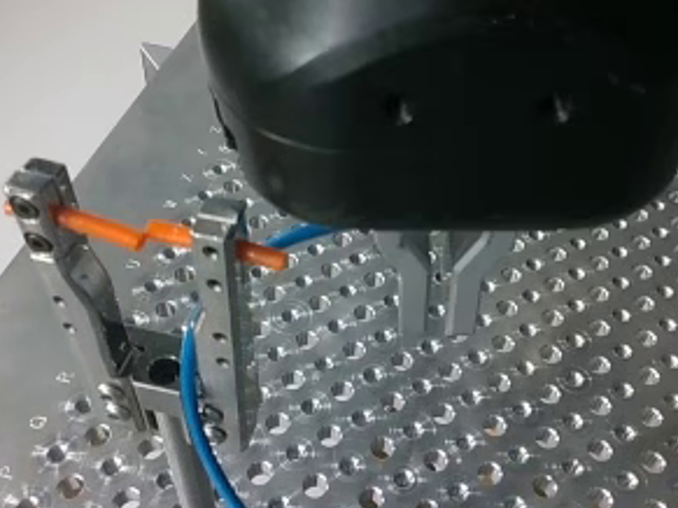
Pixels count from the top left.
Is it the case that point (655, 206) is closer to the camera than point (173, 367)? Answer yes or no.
No
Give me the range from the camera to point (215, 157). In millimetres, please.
Around 367 mm
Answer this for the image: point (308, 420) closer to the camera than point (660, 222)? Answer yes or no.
Yes
